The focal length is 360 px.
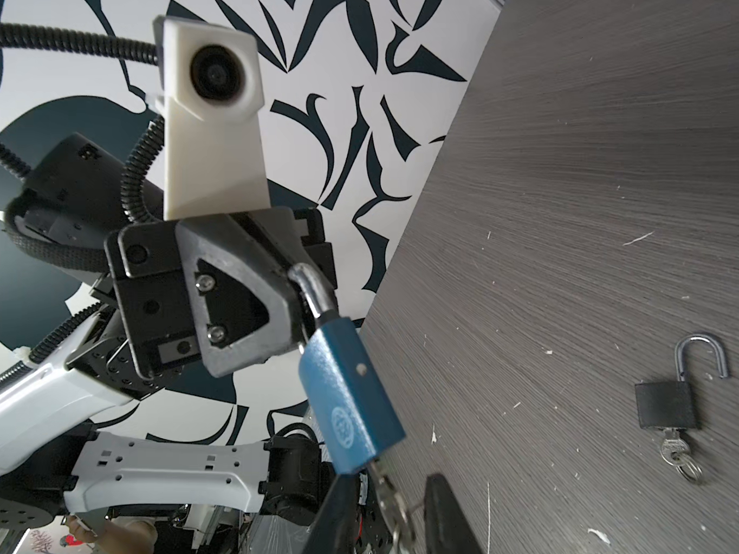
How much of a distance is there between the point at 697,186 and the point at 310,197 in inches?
22.63

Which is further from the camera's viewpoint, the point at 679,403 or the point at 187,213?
the point at 679,403

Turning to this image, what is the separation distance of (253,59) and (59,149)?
0.418 feet

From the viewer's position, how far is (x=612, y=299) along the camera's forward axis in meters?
0.291

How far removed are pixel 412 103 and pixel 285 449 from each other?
0.599m

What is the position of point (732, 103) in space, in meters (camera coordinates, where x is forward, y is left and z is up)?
(0.258, -0.273, 0.121)

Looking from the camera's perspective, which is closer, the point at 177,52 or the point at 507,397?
the point at 177,52

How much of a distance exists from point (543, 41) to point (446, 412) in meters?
0.486

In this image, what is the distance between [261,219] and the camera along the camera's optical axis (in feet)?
0.544

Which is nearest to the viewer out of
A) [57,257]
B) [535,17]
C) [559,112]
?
[57,257]

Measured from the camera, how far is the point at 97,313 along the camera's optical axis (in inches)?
11.95

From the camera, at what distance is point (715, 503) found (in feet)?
0.648

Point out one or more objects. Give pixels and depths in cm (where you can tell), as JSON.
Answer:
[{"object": "key", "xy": [386, 489]}, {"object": "open black padlock", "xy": [666, 404], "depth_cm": 22.5}]

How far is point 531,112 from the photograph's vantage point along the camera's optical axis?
468 millimetres

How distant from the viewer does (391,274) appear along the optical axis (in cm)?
68.3

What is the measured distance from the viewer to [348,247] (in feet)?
2.463

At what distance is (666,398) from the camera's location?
0.226 meters

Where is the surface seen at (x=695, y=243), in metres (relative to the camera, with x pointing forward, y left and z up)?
(0.250, -0.237, 0.022)
